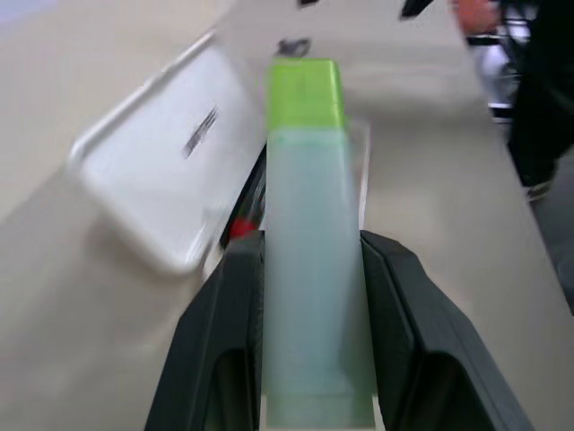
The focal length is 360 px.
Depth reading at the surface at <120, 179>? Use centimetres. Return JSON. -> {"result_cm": 17.3}
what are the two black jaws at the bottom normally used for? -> They're used to grip and hold objects.
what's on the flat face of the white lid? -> a small dark marking
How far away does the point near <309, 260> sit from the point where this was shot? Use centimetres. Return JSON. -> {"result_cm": 8.5}
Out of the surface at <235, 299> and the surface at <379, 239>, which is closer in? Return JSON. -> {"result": "surface at <235, 299>"}
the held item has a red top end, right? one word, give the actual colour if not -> Green
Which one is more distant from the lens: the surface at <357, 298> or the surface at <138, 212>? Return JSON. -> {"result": "surface at <138, 212>"}
